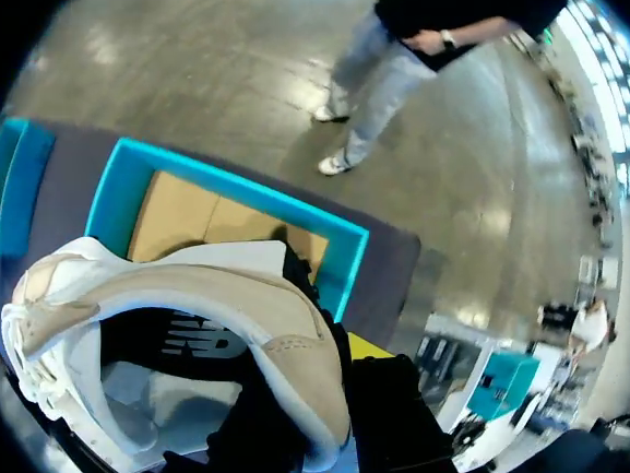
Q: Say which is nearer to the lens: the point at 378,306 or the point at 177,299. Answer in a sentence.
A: The point at 177,299 is nearer the lens.
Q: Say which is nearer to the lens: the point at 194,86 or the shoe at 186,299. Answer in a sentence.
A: The shoe at 186,299 is nearer the lens.
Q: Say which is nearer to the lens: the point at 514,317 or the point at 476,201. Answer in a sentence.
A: The point at 476,201 is nearer the lens.
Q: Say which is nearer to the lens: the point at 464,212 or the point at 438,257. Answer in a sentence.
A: The point at 438,257 is nearer the lens.
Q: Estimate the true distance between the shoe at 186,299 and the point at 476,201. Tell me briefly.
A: 83.7 in or so.
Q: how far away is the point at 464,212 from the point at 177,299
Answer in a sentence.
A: It's about 76.7 in.
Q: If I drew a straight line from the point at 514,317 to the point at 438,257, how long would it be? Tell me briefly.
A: roughly 104.4 in
